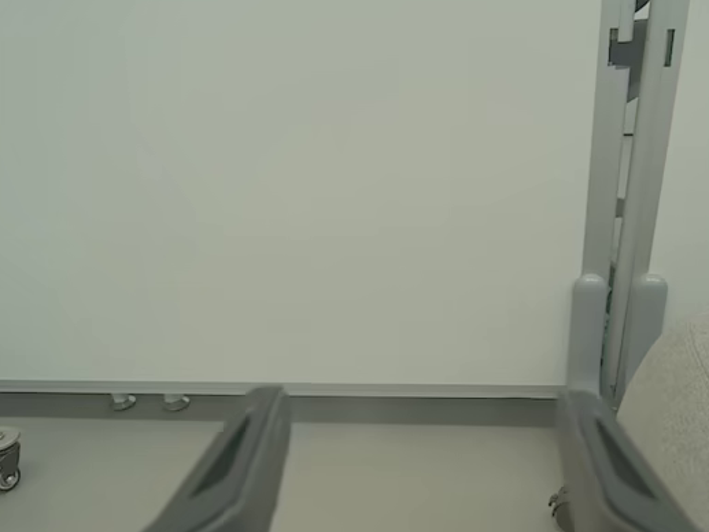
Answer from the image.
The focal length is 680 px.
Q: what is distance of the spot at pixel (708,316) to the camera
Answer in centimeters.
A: 48.0
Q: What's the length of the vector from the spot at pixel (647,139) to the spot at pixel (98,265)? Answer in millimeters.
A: 683
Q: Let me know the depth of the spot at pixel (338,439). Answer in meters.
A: 0.915
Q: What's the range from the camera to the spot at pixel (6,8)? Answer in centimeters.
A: 79.0
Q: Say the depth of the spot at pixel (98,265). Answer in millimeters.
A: 899
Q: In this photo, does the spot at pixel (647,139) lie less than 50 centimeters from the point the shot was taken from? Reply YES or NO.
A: NO.
